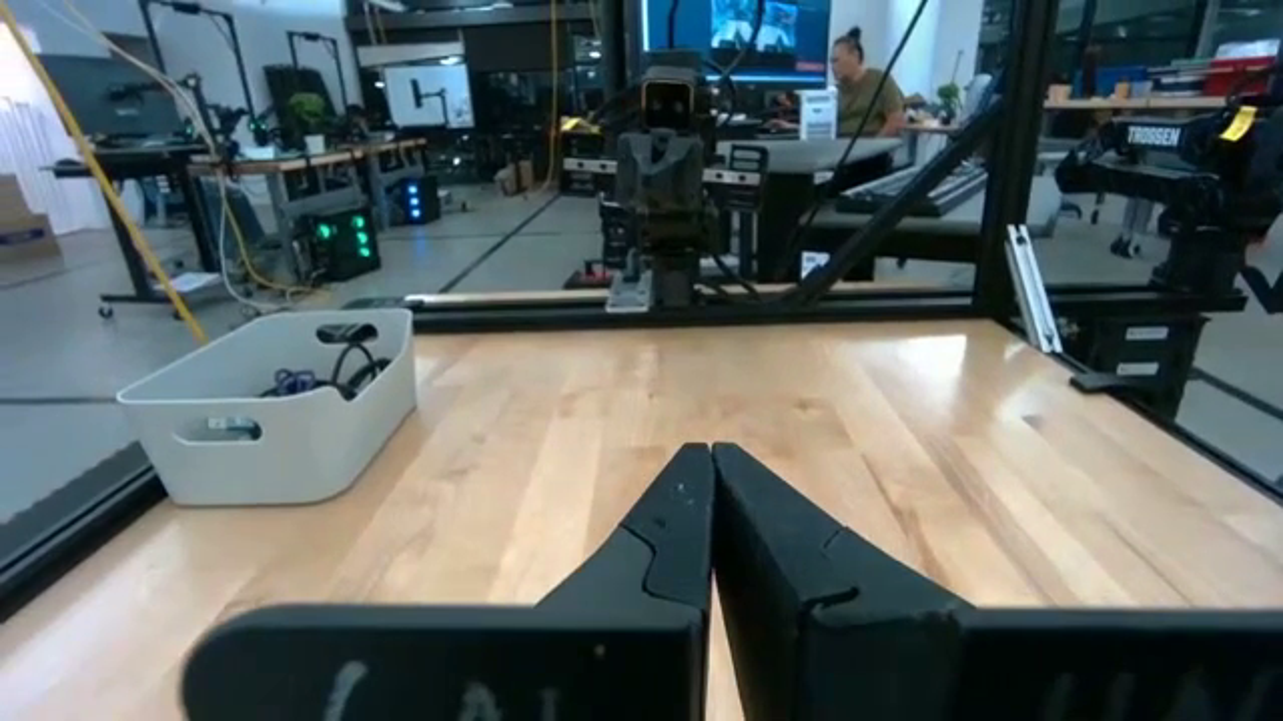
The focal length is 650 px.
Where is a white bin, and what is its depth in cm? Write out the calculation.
Location: (295, 467)
Edge pixels: (130, 417), (414, 402)
Size in pixels = sqrt((414 - 130)**2 + (417 - 402)**2) = 284 px
Actual size ~ 19.8 cm
Depth = focal length * actual size / size in pixels = 650 * 19.8 / 284 = 45.3 cm
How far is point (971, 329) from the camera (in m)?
0.712
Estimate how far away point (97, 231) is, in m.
4.808
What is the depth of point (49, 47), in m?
3.510
